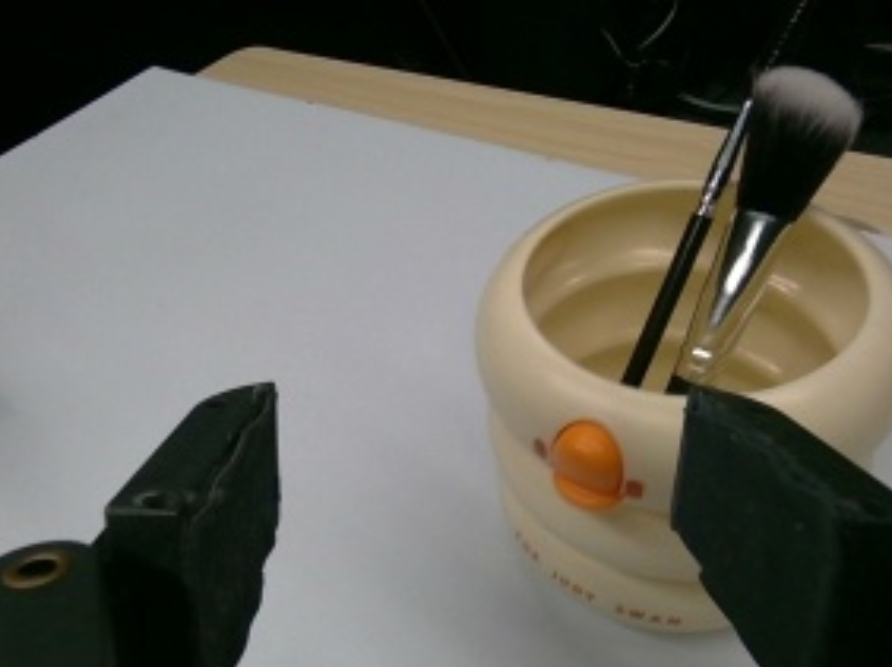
| required jaw opening for the small orange emblem | 0.6 inches |
| direct distance the thin black-handled brush at (681, 270)–the small orange emblem at (586, 463) | 3.0 inches |
| the fluffy-headed brush at (770, 175) ↔ the cup at (631, 434) distance | 3.0 inches |
| the cup depth value | 5.6 inches |
| farther one between the thin black-handled brush at (681, 270) and the small orange emblem | The thin black-handled brush |
